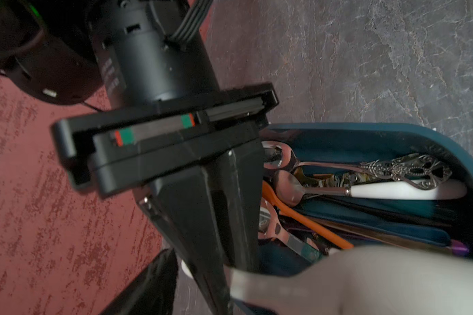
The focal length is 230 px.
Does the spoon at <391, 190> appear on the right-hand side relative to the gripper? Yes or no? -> yes
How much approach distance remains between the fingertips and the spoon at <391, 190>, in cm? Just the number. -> 8.2
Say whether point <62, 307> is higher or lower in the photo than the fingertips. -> lower
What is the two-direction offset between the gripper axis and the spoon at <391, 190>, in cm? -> 10.2 to the right, 3.7 down
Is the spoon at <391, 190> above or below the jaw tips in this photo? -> above
